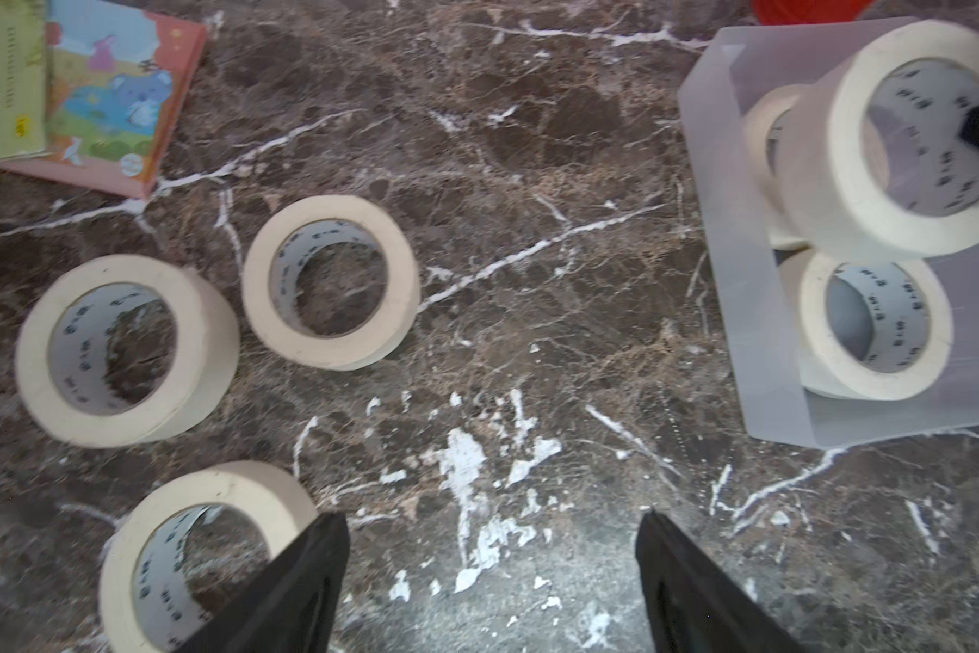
Picture a shutter sliding down over the image from the top. Which gets covered first: the art tape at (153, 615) or the roll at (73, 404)?
=> the roll
With the camera turning rightward, would whatever is at the centre of the current view leave the shot later or earlier than the art tape?
=> later
Is the roll closer to the image's right edge than to its left edge?
=> no
Would it be wrong to say the roll is in the right half of the picture?
=> yes
Assuming x increases rightward, does the art tape have a smaller x-coordinate than the image's centre pixel?
=> yes
